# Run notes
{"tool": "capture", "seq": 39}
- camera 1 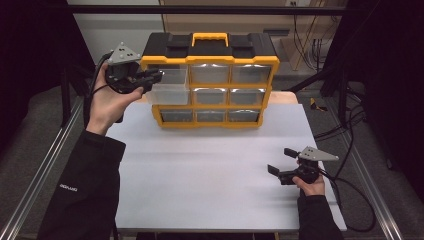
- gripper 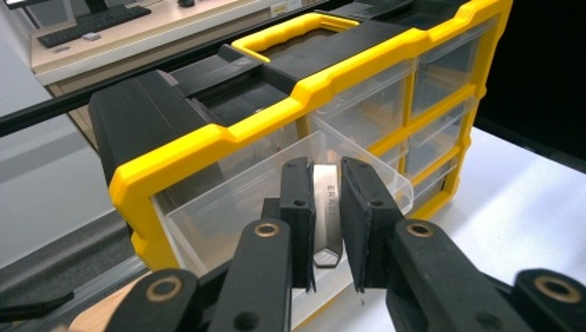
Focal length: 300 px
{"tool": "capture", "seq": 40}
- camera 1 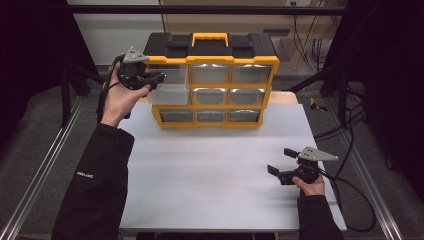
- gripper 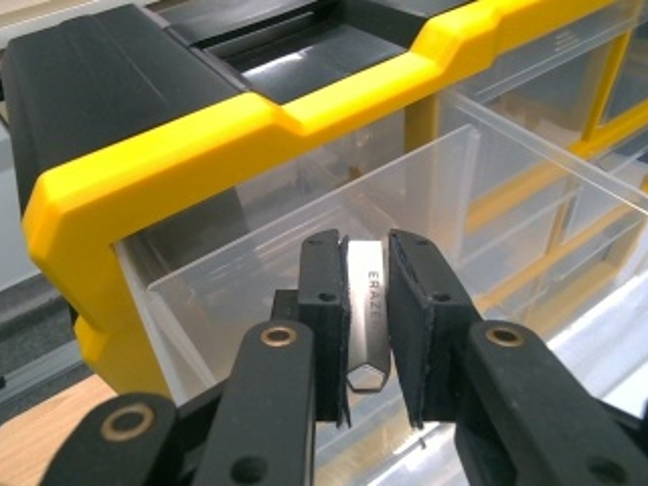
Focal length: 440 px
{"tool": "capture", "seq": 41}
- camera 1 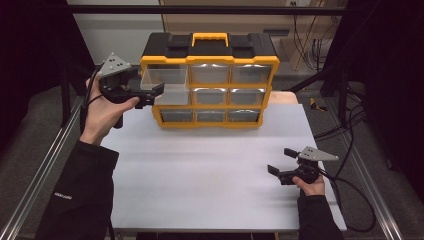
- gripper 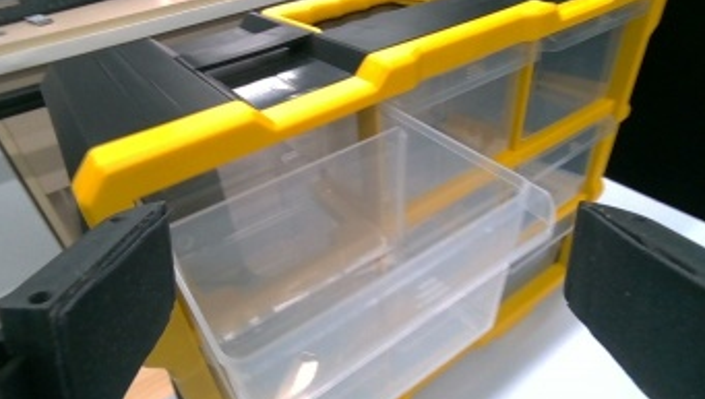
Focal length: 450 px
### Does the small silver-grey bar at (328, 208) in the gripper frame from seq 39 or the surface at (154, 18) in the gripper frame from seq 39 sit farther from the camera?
The surface at (154, 18) in the gripper frame from seq 39.

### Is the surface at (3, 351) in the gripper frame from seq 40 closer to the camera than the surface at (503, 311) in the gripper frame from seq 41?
No.

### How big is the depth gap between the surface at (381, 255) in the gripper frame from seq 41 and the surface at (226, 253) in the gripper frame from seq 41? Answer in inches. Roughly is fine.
3 inches.

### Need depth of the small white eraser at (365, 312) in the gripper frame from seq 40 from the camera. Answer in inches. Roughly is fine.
4 inches.

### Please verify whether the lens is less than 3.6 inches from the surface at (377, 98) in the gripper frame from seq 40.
No.

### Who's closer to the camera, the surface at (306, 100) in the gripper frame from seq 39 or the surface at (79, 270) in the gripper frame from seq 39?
The surface at (306, 100) in the gripper frame from seq 39.

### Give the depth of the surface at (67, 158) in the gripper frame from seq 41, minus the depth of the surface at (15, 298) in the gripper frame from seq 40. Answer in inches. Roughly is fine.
-44 inches.

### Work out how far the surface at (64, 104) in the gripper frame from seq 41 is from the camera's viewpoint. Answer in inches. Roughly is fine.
8 inches.

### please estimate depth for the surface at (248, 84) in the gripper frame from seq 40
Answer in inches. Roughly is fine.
5 inches.

